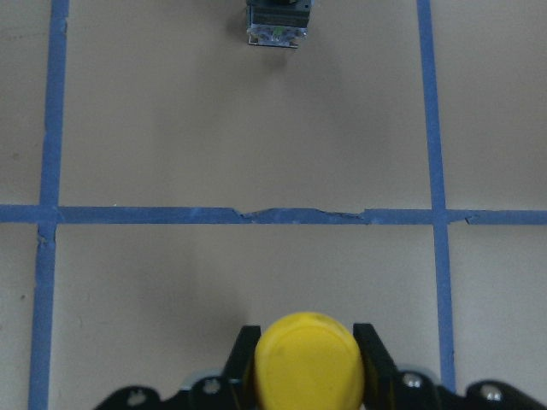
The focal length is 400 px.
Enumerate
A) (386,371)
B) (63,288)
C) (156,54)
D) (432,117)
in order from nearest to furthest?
(386,371) → (63,288) → (156,54) → (432,117)

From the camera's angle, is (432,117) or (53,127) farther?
(432,117)

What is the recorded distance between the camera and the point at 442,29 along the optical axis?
271 millimetres

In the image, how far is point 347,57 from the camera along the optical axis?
0.258 metres

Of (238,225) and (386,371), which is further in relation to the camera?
(238,225)

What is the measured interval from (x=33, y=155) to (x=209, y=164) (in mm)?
99

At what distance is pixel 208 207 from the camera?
0.235m

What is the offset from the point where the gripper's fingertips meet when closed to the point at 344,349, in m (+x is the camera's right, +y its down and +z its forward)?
(0.012, -0.009, -0.024)

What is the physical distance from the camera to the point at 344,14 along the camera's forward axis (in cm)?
26.1

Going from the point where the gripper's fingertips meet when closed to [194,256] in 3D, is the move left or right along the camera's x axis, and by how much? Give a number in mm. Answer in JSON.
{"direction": "left", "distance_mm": 60}

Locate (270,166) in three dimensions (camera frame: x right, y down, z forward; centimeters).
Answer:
(-0.5, -2.2, 24.4)

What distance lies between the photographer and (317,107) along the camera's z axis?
25.2 cm

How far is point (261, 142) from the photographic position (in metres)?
0.244

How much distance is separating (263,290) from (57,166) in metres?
0.139

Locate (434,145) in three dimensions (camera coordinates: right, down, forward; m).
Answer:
(0.103, -0.038, 0.262)

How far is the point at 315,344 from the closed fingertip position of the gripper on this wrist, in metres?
0.026

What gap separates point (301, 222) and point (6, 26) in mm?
208

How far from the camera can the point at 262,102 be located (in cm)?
24.7

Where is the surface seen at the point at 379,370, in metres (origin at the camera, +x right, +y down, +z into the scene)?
(0.031, 0.052, 0.121)

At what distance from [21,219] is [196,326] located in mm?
114

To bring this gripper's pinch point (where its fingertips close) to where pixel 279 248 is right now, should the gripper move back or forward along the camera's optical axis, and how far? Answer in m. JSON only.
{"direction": "forward", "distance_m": 0.079}

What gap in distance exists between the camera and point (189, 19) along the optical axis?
0.245 m

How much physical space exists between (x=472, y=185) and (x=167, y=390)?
0.227 m

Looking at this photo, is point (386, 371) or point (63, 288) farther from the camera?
point (63, 288)

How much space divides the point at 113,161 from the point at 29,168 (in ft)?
0.149

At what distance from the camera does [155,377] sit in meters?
0.221

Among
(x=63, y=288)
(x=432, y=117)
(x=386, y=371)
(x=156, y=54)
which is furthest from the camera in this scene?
(x=432, y=117)
